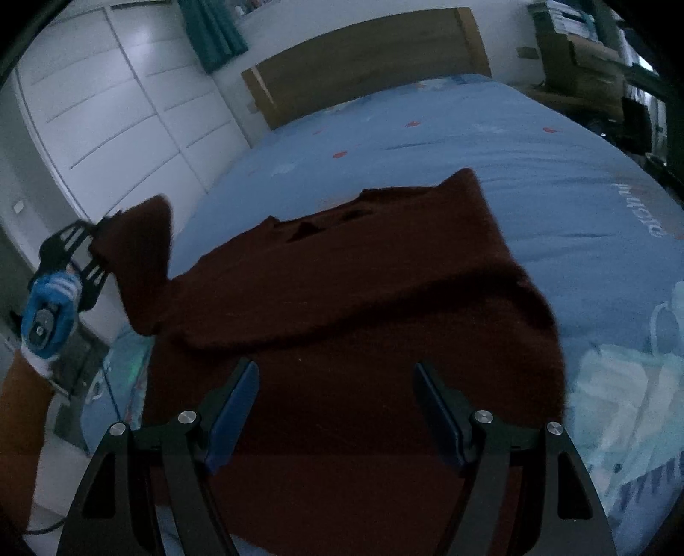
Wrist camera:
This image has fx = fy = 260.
- The blue bedsheet @ <470, 141> from the dark maroon knitted sweater @ <351, 300>, distance in inches?
- Straight-line distance, the blue bedsheet @ <470, 141> to the dark maroon knitted sweater @ <351, 300>: 18.7 in.
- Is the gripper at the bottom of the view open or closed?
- The gripper is open, with a wide gap between its two fingers.
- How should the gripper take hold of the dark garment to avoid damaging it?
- Pinch a fold of the fabric gently and lift it slowly so it doesn't snag or stretch.
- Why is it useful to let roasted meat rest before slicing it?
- Resting helps the meat keep more of its juices when it is cut.
- What's the z-distance of the surface at <402, 175> from the camera in inches?
- The surface at <402, 175> has a depth from the camera of 17.2 in.
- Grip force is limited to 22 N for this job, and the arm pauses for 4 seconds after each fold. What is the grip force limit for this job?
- 22 N
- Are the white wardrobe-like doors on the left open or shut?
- Shut
- From where this photo was taken, how far away is the surface at <278, 139> in inches?
- In camera coordinates, the surface at <278, 139> has a depth of 47.0 in.
- Given the blue bedsheet @ <470, 141> and the dark maroon knitted sweater @ <351, 300>, return the one closer to the camera.
- Between the blue bedsheet @ <470, 141> and the dark maroon knitted sweater @ <351, 300>, the one closer to the camera is the dark maroon knitted sweater.
